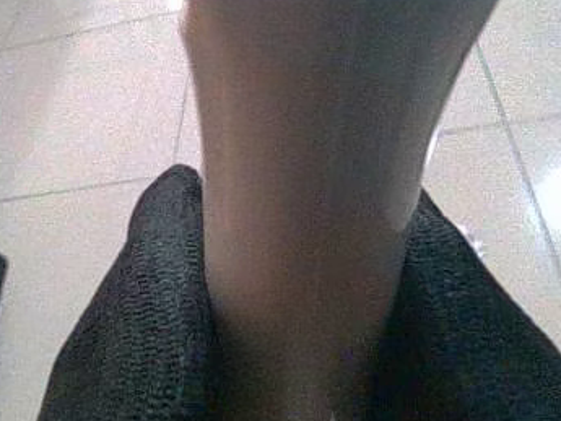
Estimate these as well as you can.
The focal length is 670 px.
Operator: Please compare point (347,382) and point (540,147) and say which is nearer to the camera.
(A) point (347,382) (B) point (540,147)
Robot: (A)
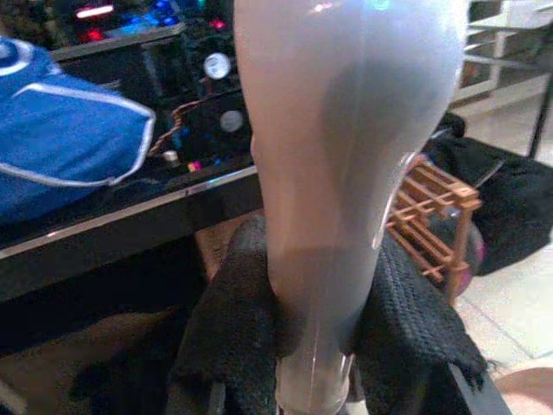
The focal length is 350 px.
Operator: Please compare point (73,199) and the broom handle at (333,173) and say which is nearer to the camera.
(A) the broom handle at (333,173) (B) point (73,199)
Robot: (A)
